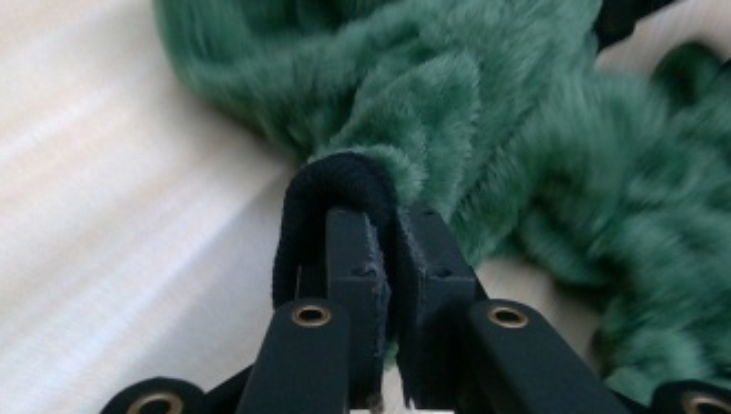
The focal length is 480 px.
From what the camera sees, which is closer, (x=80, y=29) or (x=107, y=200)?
(x=107, y=200)

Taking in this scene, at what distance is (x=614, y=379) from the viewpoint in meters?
0.13

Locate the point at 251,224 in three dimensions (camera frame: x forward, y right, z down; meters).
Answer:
(0.154, -0.037, 0.006)

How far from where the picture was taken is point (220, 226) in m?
0.15

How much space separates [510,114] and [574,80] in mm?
18

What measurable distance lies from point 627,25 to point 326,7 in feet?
0.35

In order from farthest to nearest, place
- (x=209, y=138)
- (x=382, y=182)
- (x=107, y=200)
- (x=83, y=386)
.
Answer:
(x=209, y=138)
(x=107, y=200)
(x=83, y=386)
(x=382, y=182)

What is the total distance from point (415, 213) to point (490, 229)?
50 mm

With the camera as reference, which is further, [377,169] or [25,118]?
[25,118]

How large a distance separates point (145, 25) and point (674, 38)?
0.26 m

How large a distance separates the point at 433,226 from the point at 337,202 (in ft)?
0.06

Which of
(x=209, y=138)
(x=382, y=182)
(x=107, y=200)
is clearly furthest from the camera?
(x=209, y=138)

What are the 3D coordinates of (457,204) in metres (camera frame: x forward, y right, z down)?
(0.132, 0.025, -0.001)

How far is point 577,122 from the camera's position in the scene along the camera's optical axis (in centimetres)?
12.0

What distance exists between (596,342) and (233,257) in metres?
0.12

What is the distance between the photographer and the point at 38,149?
5.97 inches

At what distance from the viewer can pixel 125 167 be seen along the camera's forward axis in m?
0.15

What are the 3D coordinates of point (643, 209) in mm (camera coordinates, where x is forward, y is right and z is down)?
(136, 76, 1)

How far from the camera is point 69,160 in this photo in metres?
0.15

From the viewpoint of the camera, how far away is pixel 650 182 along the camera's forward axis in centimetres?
13.5

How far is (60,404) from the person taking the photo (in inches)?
4.61

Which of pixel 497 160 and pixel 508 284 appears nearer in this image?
pixel 497 160

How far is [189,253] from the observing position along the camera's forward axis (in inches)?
5.69
